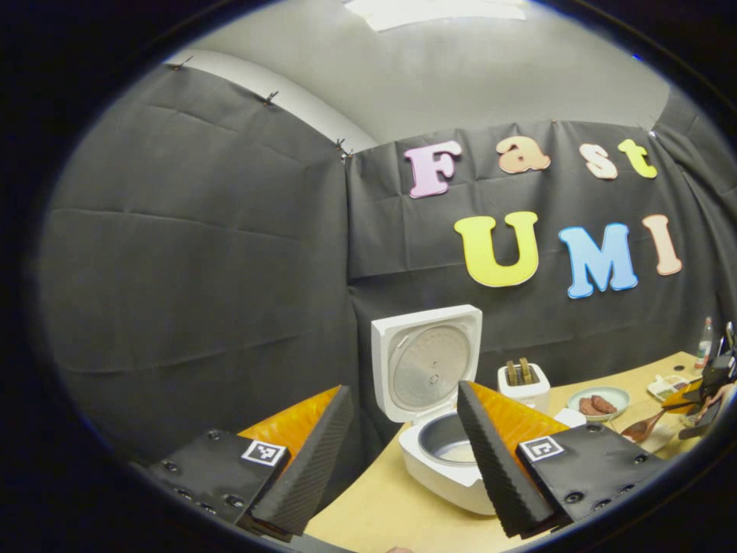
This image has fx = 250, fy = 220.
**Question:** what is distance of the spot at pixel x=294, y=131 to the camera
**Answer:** 973 mm

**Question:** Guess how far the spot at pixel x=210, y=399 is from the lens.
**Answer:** 495 mm

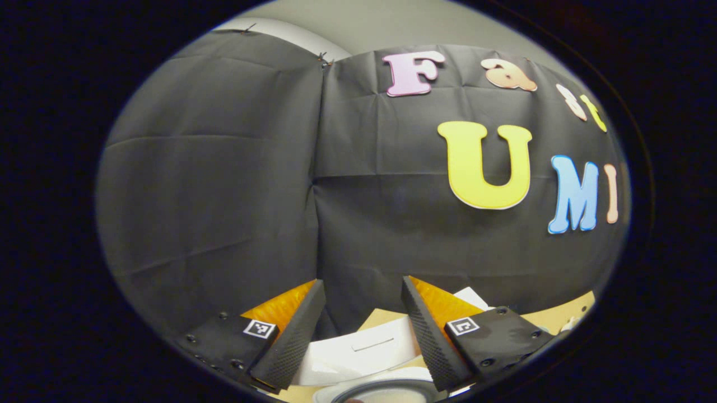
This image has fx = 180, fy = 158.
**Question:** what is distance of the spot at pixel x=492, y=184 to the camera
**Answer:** 454 mm

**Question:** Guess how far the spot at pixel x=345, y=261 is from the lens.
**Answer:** 721 mm

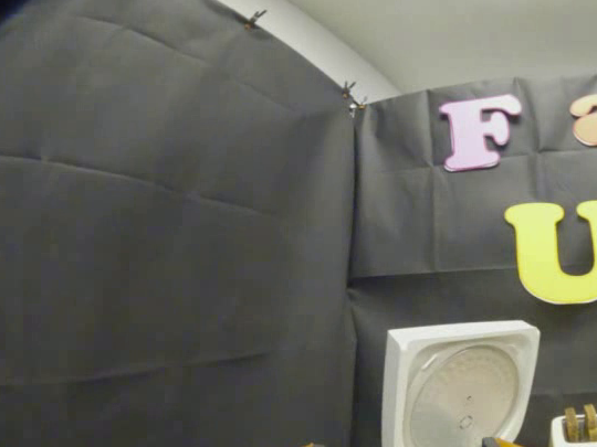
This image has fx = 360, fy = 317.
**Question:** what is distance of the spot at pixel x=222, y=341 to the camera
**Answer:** 753 mm

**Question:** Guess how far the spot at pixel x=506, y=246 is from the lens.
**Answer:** 866 mm

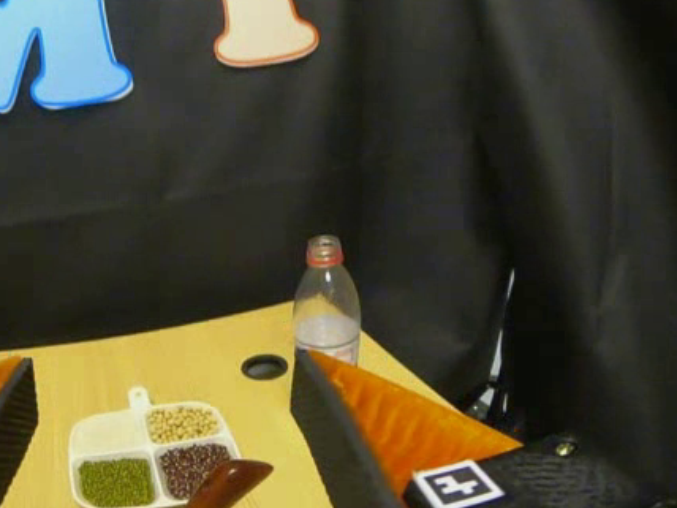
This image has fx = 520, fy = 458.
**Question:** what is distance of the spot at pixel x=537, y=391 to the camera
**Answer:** 721 mm

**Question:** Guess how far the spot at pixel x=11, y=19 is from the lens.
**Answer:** 494 mm

